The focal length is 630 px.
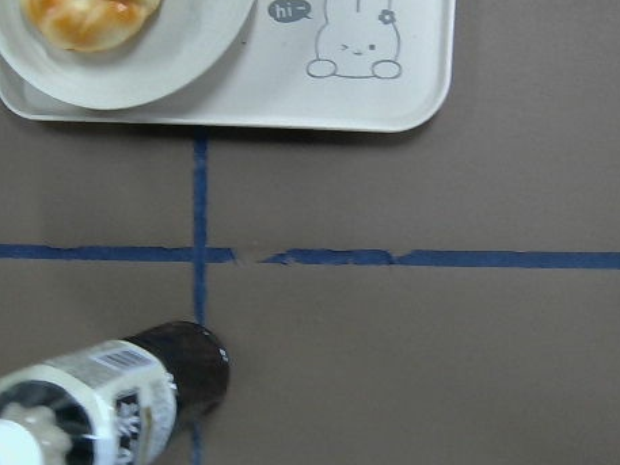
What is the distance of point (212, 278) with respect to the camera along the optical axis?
1.363 feet

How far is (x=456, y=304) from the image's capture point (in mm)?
393

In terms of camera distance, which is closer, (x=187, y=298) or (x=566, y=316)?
(x=566, y=316)

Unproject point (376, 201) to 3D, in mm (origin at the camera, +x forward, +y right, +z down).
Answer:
(402, 42, -20)

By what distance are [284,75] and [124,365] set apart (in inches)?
8.60

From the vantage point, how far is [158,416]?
29.1 centimetres

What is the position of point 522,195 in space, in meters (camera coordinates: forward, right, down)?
(0.390, 0.130, -0.022)

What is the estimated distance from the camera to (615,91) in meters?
0.384

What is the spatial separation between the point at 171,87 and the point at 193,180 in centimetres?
6.2

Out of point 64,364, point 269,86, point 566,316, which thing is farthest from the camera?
point 269,86

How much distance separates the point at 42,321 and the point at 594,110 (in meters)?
0.386

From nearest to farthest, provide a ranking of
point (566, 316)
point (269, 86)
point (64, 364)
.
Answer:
1. point (64, 364)
2. point (566, 316)
3. point (269, 86)

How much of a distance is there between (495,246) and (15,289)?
1.073ft

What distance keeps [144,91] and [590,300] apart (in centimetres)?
30.8

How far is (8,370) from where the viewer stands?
43.4cm

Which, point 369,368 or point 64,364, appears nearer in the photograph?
point 64,364

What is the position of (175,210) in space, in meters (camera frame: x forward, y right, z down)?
(0.420, -0.091, -0.015)

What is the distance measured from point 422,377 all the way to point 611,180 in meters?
0.164

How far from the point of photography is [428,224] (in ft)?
1.302

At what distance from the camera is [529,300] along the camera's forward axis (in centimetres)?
38.7

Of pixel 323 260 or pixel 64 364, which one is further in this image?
pixel 323 260

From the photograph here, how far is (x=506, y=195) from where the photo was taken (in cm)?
39.1

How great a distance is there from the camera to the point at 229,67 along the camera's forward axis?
0.416 meters
